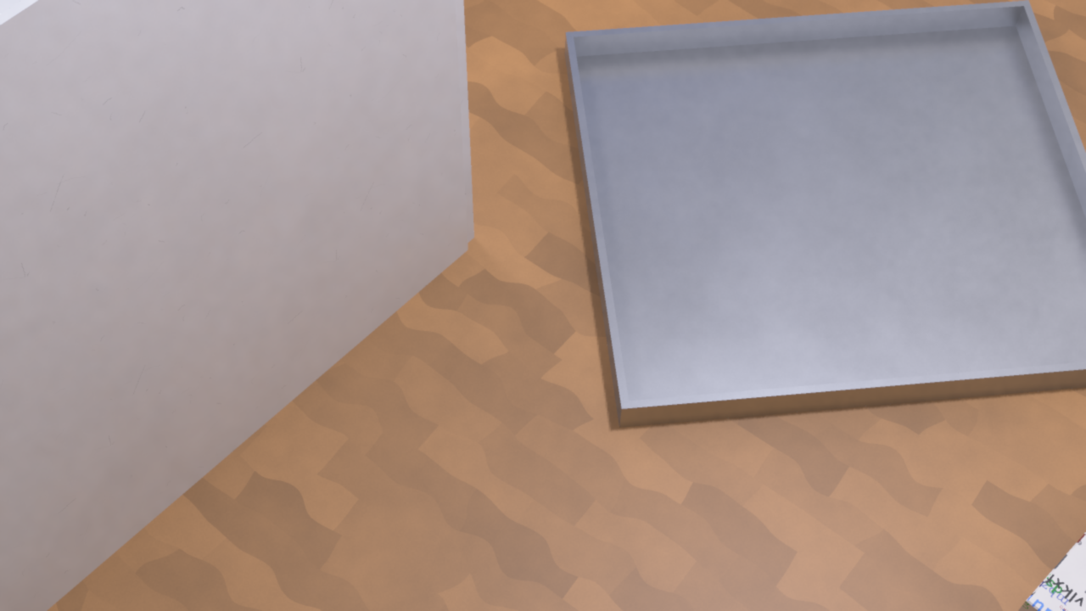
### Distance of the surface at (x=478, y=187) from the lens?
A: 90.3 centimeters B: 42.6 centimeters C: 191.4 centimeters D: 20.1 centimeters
A

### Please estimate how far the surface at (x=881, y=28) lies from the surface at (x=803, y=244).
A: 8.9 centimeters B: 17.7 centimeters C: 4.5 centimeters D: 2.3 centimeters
B

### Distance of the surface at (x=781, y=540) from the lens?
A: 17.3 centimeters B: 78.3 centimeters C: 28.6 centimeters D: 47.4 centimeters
B

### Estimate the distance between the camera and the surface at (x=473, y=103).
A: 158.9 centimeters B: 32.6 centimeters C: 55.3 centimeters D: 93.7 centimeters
D

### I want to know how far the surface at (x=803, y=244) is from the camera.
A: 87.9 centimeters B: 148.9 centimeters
A

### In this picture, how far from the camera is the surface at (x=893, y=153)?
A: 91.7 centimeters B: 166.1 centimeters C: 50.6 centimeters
A

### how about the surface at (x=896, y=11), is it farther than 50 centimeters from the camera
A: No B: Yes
B

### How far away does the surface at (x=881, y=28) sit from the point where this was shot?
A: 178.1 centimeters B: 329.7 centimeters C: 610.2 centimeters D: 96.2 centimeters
D

